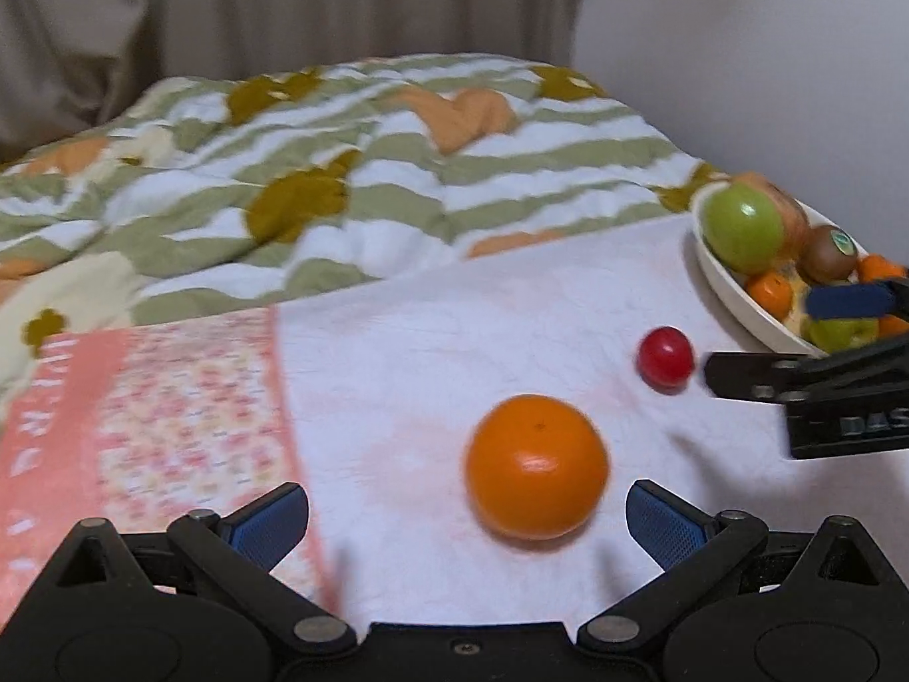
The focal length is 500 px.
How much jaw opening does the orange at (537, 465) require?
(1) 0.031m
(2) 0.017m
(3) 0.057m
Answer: 3
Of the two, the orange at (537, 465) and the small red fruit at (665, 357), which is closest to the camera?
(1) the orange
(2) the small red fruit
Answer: 1
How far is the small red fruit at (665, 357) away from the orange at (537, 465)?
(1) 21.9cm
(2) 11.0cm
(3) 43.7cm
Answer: 2
